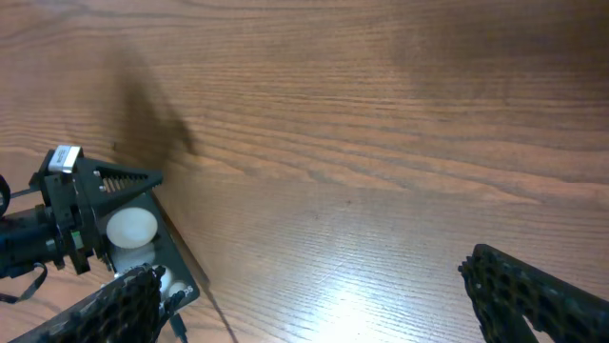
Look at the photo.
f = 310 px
measured depth of the point at column 56, row 272 ... 48.2 centimeters
distant one of the point at column 564, row 216, the point at column 292, row 136 ... the point at column 292, row 136
the point at column 427, row 30 distance to camera ... 29.9 centimeters
